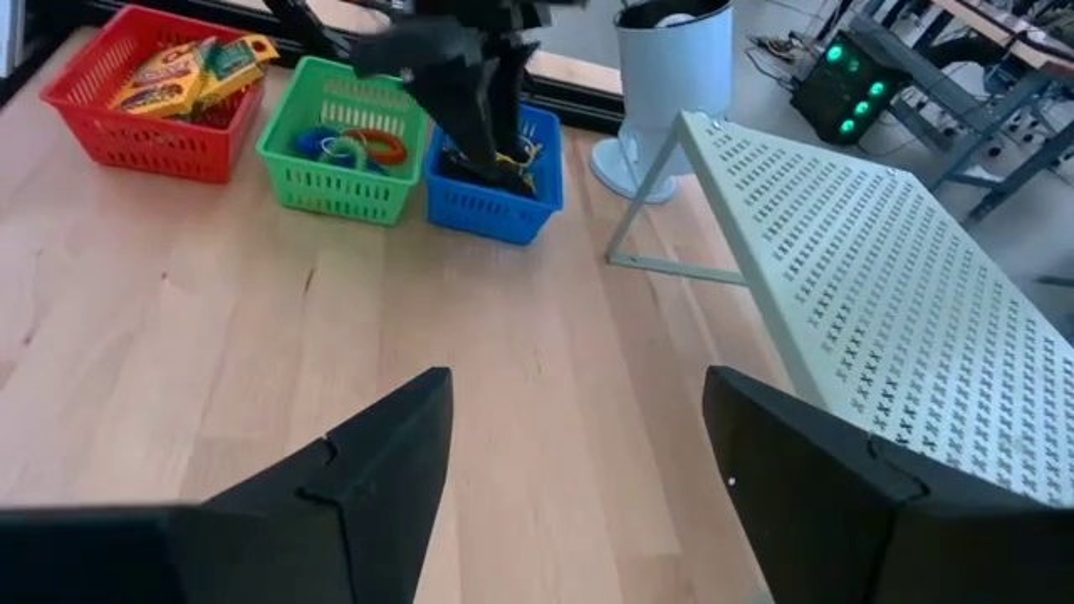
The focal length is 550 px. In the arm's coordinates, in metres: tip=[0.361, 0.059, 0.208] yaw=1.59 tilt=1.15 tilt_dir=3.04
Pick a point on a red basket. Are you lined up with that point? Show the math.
Red basket: at (160, 103)
Where the gripper would land, going straight down: below the picture
Offset right in the picture ≈ -0.252 m
Offset up in the picture ≈ 0.317 m
Picture right, in the arm's axes = (cos(yaw), sin(yaw)) = (cos(1.59), sin(1.59)) = (-0.019, 1.000)
Picture up, in the arm's axes = (-sin(yaw), cos(yaw)) = (-1.000, -0.019)
Move = offset right × picture right + offset up × picture up = -0.252 × (-0.019, 1.000) + 0.317 × (-1.000, -0.019) = (-0.312, -0.258) m
Goal = tip + move = (0.361, 0.059) + (-0.312, -0.258) = (0.049, -0.199) m
Length of the move = √((-0.312)² + (-0.258)²) = 0.405 m
Lined up (within 0.02 m)? 0.405 ≥ 0.02, so no
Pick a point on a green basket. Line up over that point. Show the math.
Green basket: at (344, 143)
Where the gripper would land, going straight down: below the picture
Offset right in the picture ≈ -0.122 m
Offset up in the picture ≈ 0.330 m
Picture right, in the arm's axes = (cos(yaw), sin(yaw)) = (cos(1.59), sin(1.59)) = (-0.019, 1.000)
Picture up, in the arm's axes = (-sin(yaw), cos(yaw)) = (-1.000, -0.019)
Move = offset right × picture right + offset up × picture up = -0.122 × (-0.019, 1.000) + 0.330 × (-1.000, -0.019) = (-0.328, -0.128) m
Goal = tip + move = (0.361, 0.059) + (-0.328, -0.128) = (0.033, -0.069) m
Length of the move = √((-0.328)² + (-0.128)²) = 0.352 m
Already lined up (within 0.02 m)? 0.352 ≥ 0.02, so no
